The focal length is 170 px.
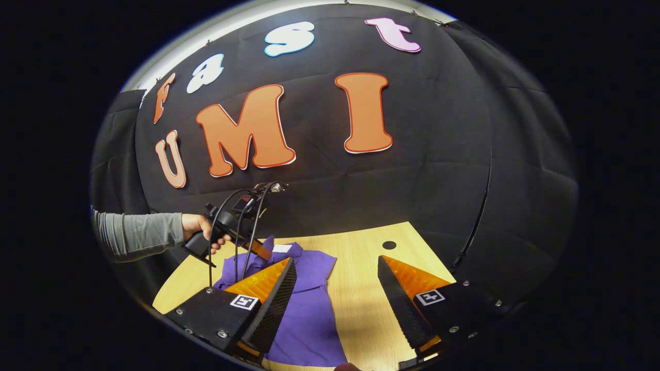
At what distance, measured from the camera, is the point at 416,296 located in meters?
0.066

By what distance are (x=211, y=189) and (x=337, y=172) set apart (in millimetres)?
520

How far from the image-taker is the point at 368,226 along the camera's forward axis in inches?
27.68

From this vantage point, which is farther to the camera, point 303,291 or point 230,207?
point 230,207

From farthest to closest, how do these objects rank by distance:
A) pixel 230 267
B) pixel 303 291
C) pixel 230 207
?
1. pixel 230 207
2. pixel 230 267
3. pixel 303 291

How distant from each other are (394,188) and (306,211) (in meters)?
0.351

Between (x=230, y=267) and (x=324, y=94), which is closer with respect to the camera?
(x=324, y=94)

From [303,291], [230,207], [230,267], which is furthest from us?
[230,207]

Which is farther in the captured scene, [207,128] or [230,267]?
[230,267]

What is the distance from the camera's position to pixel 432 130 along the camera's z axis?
465 mm

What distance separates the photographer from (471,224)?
0.628m

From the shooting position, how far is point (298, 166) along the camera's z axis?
525mm

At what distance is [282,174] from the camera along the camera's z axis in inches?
21.13

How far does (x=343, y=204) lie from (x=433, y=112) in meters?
0.514

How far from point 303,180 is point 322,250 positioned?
1.030ft

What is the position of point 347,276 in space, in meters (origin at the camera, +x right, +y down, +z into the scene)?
(0.050, 0.304, 0.451)

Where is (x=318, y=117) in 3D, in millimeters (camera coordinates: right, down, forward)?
(-36, -244, 442)

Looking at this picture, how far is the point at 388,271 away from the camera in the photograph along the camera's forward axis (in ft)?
0.387

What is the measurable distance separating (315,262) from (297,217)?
22.0 centimetres

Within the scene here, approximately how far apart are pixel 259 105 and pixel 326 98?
203 millimetres

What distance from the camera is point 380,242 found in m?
0.601

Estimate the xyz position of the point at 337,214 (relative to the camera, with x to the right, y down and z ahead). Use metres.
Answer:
(0.027, 0.108, 0.654)

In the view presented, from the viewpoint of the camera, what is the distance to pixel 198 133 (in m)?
0.430
